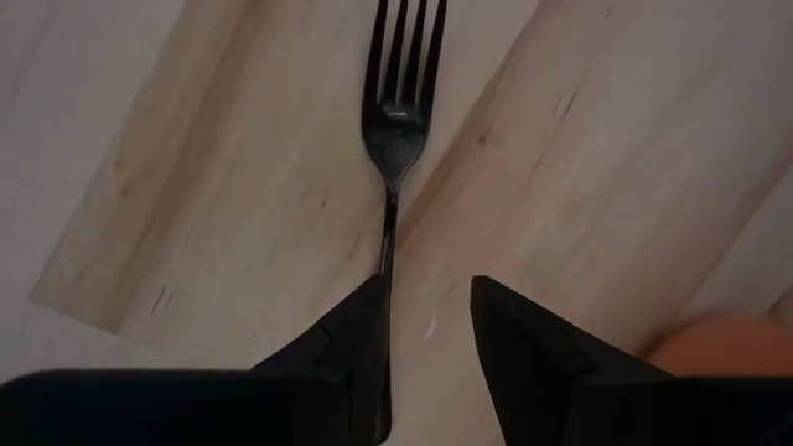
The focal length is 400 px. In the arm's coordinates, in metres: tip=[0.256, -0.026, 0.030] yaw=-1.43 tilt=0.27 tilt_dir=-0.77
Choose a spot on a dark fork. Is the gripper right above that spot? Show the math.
Dark fork: pixel (398, 113)
Where the gripper would land: (401, 255)
Offset right in the image ≈ -0.003 m
Offset up in the image ≈ 0.052 m
Image right, in the arm's axes = (cos(yaw), sin(yaw)) = (cos(-1.43), sin(-1.43)) = (0.140, -0.990)
Image up, in the arm's axes = (-sin(yaw), cos(yaw)) = (0.990, 0.140)
Move = offset right × image right + offset up × image up = -0.003 × (0.140, -0.990) + 0.052 × (0.990, 0.140) = (0.051, 0.010) m
Goal = tip + move = (0.256, -0.026) + (0.051, 0.010) = (0.307, -0.016) m
Length of the move = √(0.051² + 0.010²) = 0.052 m
Lined up (within 0.02 m)? 0.052 ≥ 0.02, so no
